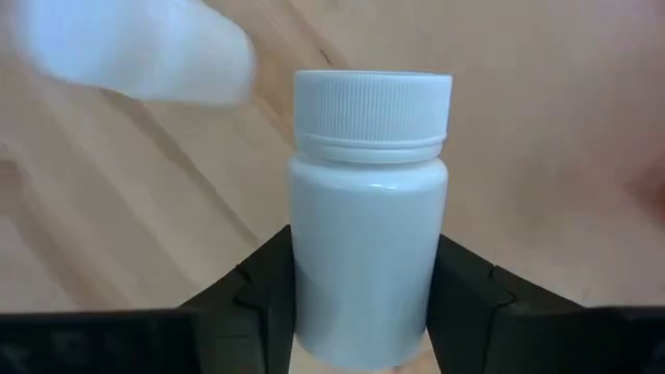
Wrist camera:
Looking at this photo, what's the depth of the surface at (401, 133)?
Roughly 0.06 meters.
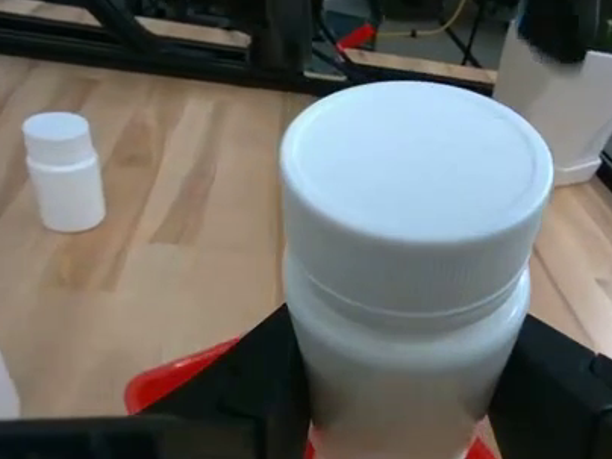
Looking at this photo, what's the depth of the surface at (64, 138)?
Roughly 0.31 meters.
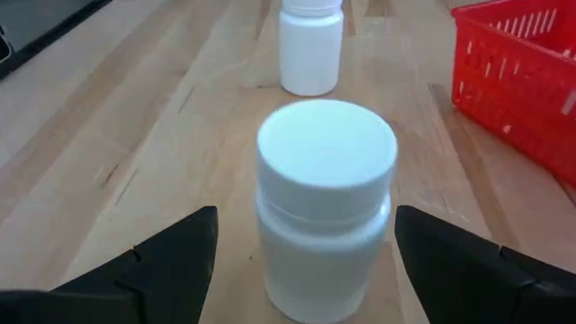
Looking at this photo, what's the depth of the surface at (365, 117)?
Roughly 0.09 meters.
